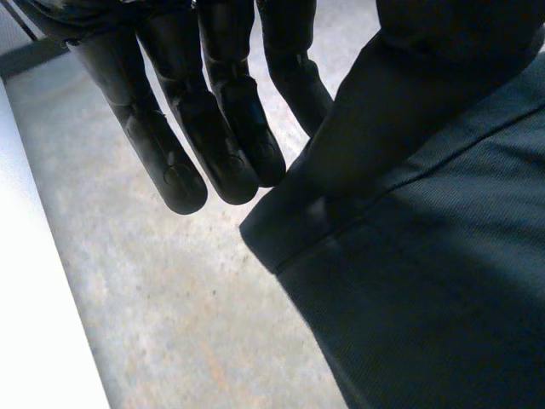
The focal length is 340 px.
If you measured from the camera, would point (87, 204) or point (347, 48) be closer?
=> Of point (87, 204) and point (347, 48), the shallower in depth is point (87, 204).
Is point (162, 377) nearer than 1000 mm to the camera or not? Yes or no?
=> Yes.
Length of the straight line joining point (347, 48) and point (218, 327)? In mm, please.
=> Measured point to point, point (347, 48) and point (218, 327) are 864 mm apart.
